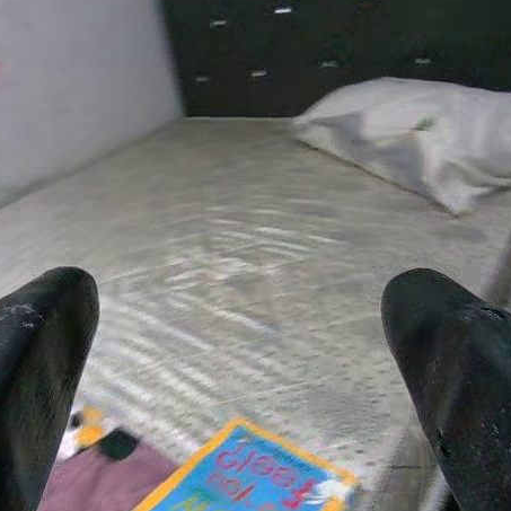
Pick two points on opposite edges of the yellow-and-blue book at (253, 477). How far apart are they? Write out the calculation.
Physical size ~ 18.6 cm
Edges: (169, 477), (355, 477)
Apparent size = 355 - 169 = 186 px
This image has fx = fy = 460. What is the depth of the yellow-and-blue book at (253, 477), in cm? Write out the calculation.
Distance = focal length * physical size / apparent size = 460 * 18.6 / 186 = 46.0 cm
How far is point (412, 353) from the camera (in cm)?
9.0
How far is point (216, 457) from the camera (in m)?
0.489
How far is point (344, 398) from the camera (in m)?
0.535
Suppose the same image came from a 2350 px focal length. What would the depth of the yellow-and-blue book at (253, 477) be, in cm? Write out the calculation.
Distance = focal length * physical size / apparent size = 2350 * 18.6 / 186 = 235.0 cm
